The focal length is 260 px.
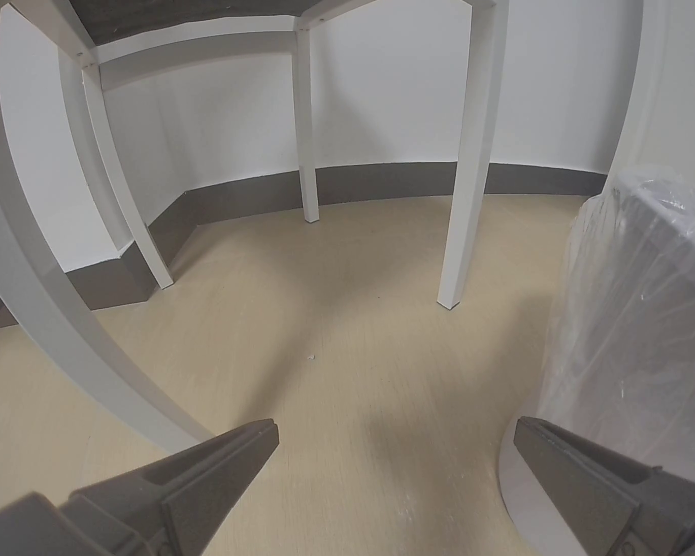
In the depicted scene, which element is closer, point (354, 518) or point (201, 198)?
point (354, 518)

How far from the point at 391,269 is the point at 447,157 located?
408 mm

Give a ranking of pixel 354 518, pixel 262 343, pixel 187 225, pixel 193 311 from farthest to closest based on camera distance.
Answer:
1. pixel 187 225
2. pixel 193 311
3. pixel 262 343
4. pixel 354 518

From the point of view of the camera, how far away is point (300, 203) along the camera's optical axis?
651 millimetres

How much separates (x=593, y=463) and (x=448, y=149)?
0.720 m

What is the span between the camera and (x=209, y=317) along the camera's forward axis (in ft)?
1.239

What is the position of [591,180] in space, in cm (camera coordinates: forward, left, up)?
(66.1, -85.5, 37.2)

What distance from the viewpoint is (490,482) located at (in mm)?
172

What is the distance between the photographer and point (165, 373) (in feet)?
0.990

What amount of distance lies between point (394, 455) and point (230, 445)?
0.631 feet

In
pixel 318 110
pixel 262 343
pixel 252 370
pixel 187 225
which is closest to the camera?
pixel 252 370

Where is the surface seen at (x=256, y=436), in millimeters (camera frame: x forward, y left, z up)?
(83, 34, -55)

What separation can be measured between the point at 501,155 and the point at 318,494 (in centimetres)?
83.1

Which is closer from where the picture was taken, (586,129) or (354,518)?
(354,518)

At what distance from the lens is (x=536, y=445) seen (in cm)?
6.0

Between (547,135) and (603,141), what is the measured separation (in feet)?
0.940

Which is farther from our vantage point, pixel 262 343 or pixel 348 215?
pixel 348 215

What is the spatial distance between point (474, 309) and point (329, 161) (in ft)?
1.563

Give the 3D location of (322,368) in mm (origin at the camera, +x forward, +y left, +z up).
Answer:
(293, 31, -103)

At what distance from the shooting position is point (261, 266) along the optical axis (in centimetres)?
47.0

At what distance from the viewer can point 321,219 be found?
600mm

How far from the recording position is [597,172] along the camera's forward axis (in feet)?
2.115

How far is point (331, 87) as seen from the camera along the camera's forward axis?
509 mm
